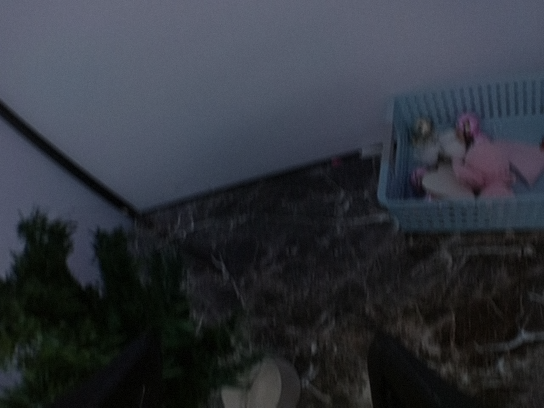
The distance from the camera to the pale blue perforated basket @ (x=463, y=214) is twenty-eight centimetres.
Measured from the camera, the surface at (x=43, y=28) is forty centimetres away.
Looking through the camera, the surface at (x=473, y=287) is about twenty-seven centimetres away.
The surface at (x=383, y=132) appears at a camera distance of forty-eight centimetres.
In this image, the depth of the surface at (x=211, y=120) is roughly fifty-five centimetres.
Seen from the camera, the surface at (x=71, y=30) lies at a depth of forty-one centimetres.
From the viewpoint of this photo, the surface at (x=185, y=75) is forty-seven centimetres away.
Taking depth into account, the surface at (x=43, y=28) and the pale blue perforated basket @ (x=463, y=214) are seventy-nine centimetres apart.
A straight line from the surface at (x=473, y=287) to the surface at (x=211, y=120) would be fifty-two centimetres long.
